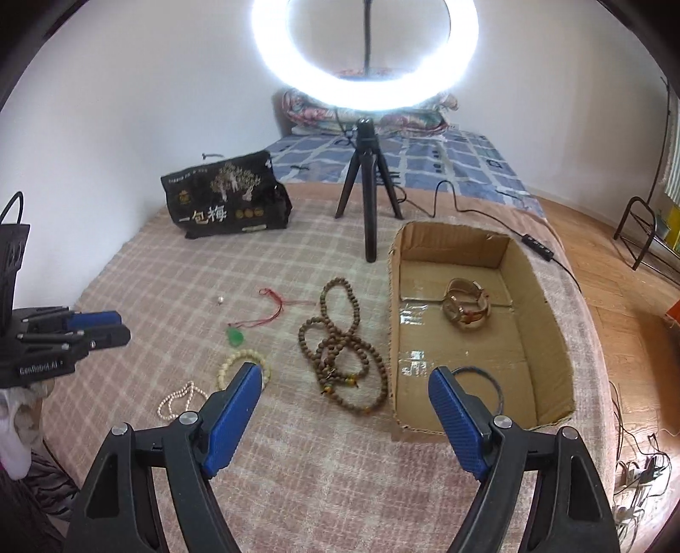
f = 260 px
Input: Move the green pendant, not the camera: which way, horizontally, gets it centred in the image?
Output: Right
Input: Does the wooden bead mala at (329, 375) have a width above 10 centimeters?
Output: No
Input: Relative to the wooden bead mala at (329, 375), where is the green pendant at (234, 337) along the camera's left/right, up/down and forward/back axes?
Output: 11.5 centimeters left, 2.9 centimeters up and 4.1 centimeters forward
